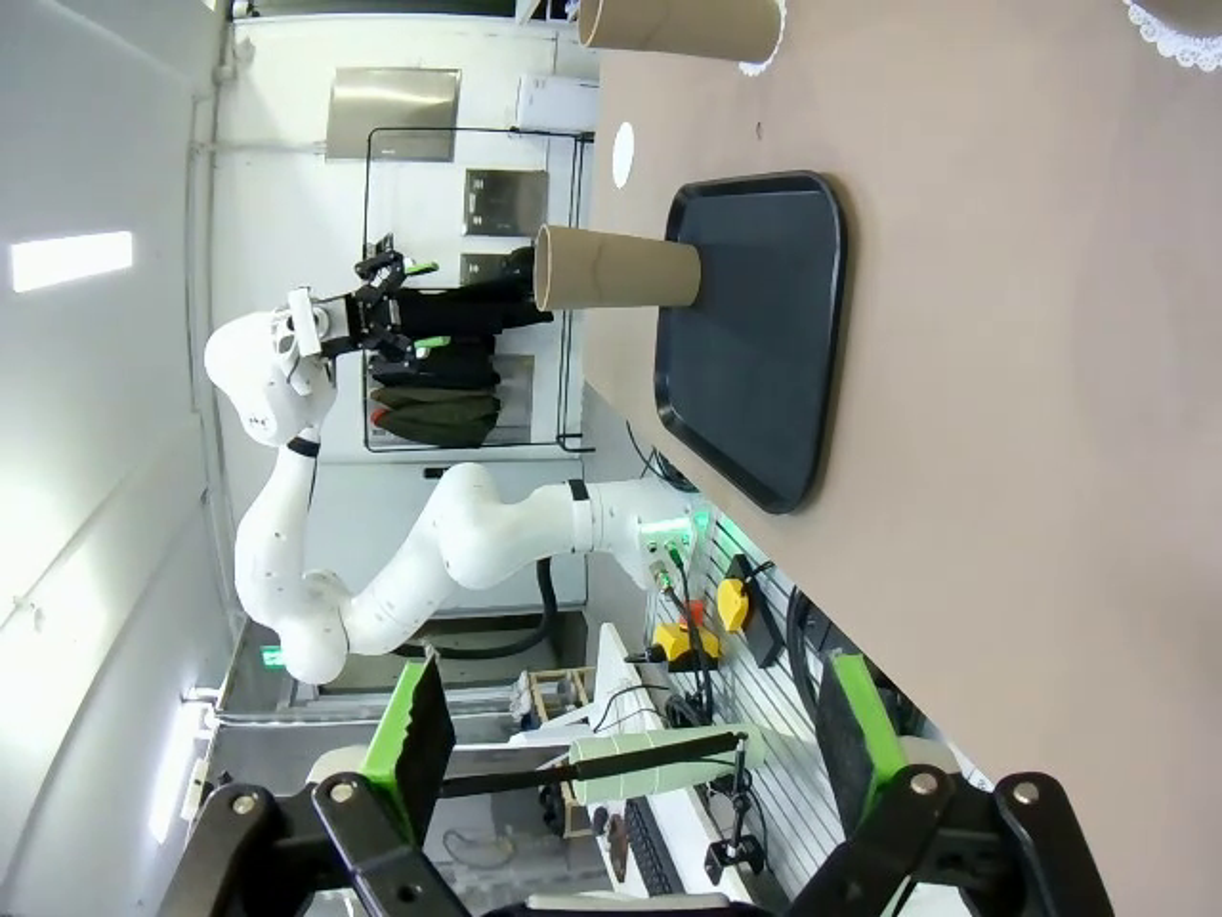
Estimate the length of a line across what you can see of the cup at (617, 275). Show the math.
True span ≈ 7.0 cm
Opposite edges: (617, 235), (617, 306)
Span in pixels = 306 - 235 = 71 px
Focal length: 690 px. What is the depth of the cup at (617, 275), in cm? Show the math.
Distance = focal length * true span / span in pixels = 690 * 7.0 / 71 = 68.0 cm
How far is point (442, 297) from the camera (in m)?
3.946
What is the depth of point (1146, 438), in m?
0.231
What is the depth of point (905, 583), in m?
0.394
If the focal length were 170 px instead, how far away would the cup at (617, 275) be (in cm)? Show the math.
Distance = focal length * true span / span in pixels = 170 * 7.0 / 71 = 16.8 cm
